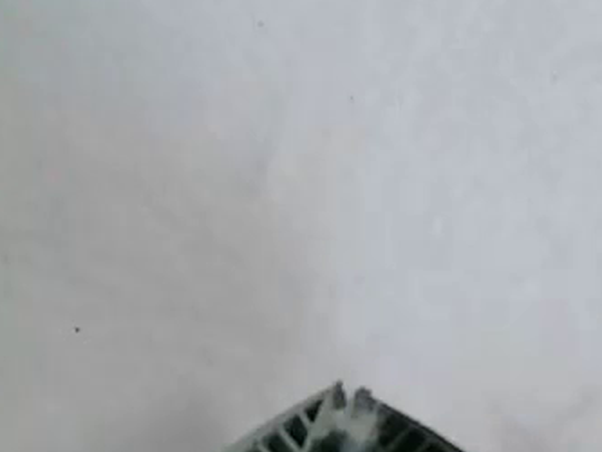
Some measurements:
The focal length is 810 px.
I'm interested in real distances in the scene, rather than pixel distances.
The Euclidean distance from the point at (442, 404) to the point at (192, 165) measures 6.5 centimeters.
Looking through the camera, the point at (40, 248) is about 16.0 centimeters away.
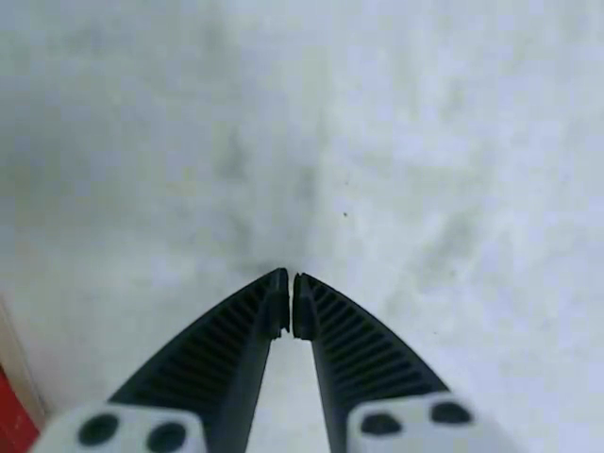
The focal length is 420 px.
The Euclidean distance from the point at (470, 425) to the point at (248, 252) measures 7.4 centimeters.
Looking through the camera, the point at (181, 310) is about 13.4 centimeters away.
